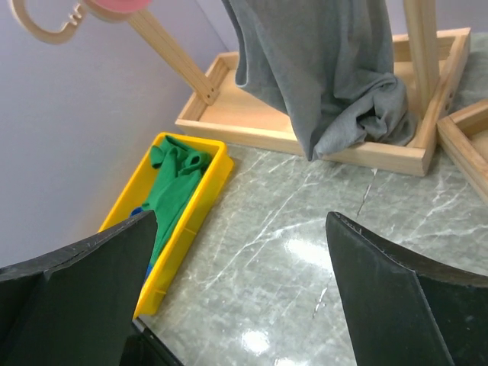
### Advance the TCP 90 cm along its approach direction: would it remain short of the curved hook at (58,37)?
no

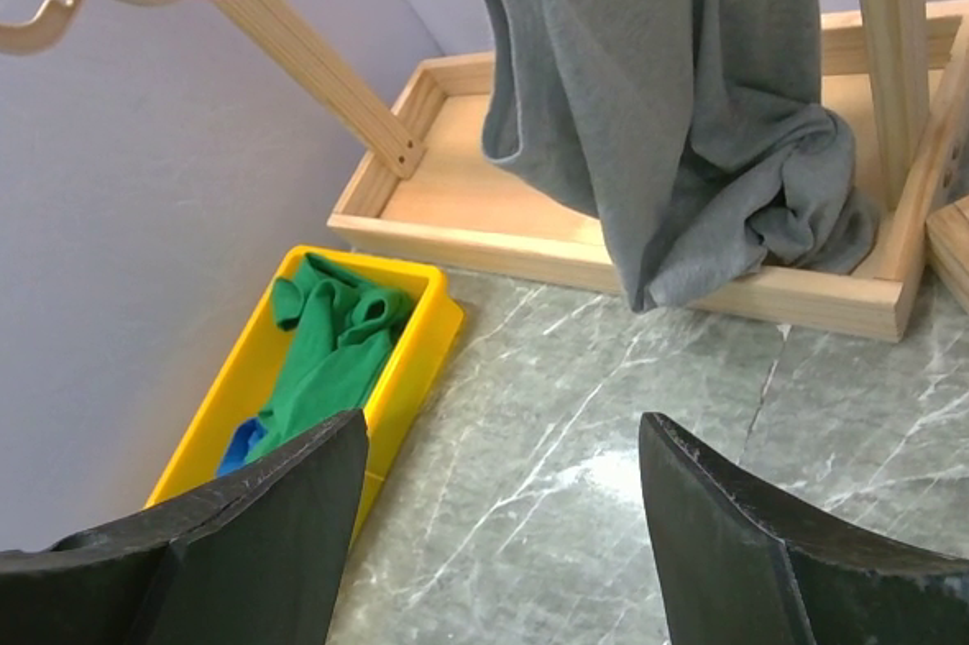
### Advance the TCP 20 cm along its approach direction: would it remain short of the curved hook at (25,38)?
yes

